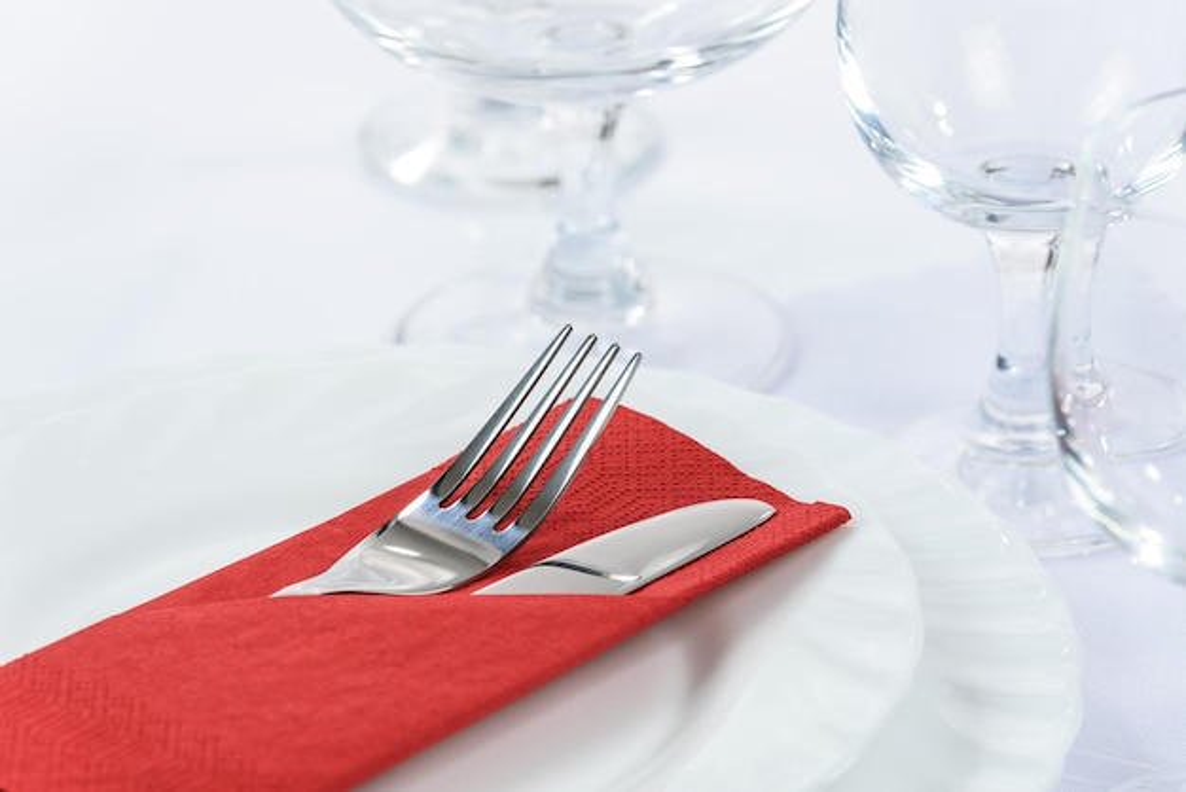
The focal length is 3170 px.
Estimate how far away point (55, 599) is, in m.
0.56
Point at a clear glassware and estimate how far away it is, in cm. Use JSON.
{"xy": [484, 148], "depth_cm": 84.2}
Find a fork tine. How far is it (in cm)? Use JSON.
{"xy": [573, 453], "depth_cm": 56.3}
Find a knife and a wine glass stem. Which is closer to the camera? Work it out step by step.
Knife: at (637, 552), depth: about 53.5 cm
Wine glass stem: at (1020, 353), depth: about 65.6 cm
Depths: 53.5 < 65.6
Answer: knife
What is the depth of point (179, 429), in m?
0.59
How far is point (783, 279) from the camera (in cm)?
75.4
